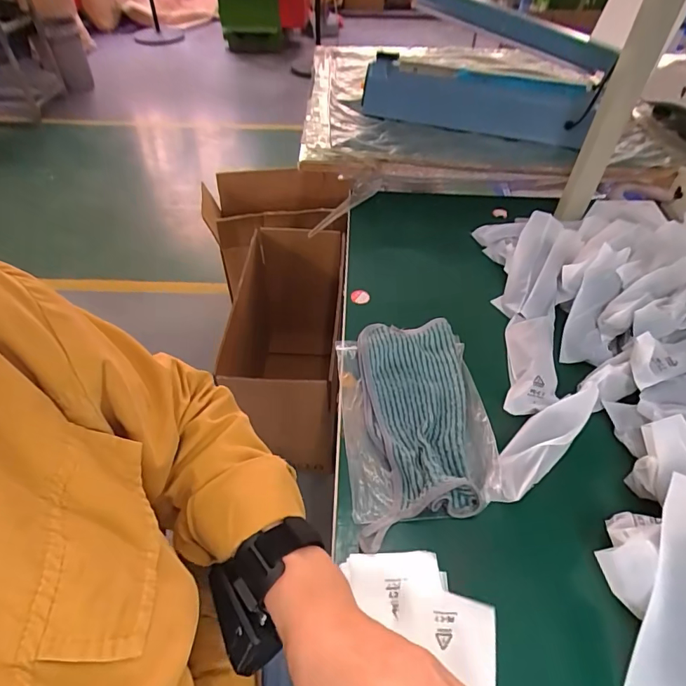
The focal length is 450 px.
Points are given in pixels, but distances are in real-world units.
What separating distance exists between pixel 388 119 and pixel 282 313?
2.706 ft

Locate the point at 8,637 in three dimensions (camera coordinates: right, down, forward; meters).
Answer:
(-0.121, 0.107, 0.162)

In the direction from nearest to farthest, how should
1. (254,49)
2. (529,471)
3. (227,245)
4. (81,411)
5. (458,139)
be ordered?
1. (81,411)
2. (529,471)
3. (458,139)
4. (227,245)
5. (254,49)

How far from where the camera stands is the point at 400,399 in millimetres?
471

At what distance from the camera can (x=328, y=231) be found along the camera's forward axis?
3.991ft

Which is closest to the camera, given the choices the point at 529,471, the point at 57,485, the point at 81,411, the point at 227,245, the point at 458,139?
the point at 57,485

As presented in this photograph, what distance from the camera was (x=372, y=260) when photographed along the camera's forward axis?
0.646 m

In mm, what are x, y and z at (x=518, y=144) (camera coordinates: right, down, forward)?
(272, -307, 690)

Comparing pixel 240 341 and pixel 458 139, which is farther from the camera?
pixel 240 341

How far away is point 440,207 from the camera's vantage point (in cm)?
70.3

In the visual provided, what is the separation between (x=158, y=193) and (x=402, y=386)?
214.9cm

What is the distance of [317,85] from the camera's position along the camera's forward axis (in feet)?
2.812

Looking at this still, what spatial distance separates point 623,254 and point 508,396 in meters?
0.240

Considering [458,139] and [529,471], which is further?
[458,139]

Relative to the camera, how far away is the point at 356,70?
3.062 ft

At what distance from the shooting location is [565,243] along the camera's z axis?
22.35 inches

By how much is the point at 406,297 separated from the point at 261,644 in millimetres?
453

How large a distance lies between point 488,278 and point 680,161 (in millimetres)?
382

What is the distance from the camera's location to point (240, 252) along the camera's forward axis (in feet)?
4.520

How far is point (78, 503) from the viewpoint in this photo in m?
0.204

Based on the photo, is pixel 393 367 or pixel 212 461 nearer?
pixel 212 461

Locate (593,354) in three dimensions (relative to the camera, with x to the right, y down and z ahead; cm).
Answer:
(27.8, 1.3, 49.4)

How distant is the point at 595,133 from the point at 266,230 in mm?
868
